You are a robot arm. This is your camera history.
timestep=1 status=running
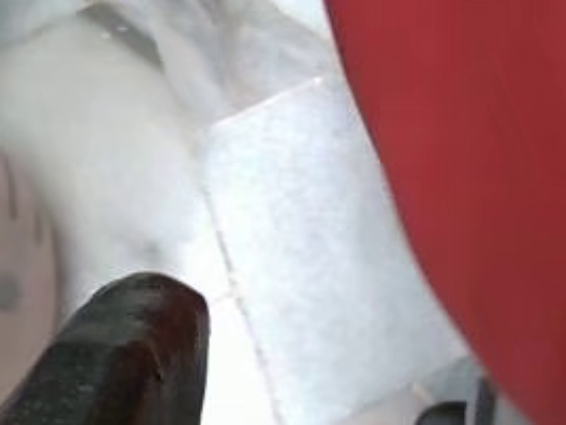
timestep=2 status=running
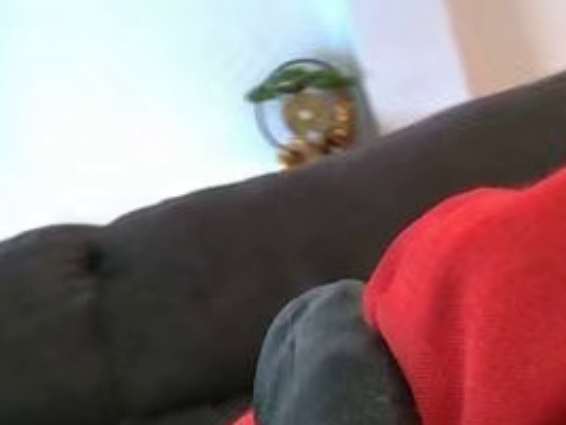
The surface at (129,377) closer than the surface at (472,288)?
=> no
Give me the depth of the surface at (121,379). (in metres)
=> 0.855 m
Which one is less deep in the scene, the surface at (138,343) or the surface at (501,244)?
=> the surface at (501,244)
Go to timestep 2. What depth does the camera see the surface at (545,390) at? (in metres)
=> 0.056 m
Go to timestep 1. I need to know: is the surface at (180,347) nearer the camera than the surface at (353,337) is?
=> yes
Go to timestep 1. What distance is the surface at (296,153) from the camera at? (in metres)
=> 0.749 m
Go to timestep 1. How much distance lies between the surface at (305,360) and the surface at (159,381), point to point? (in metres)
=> 0.633 m
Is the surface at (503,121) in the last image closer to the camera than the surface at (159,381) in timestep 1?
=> no
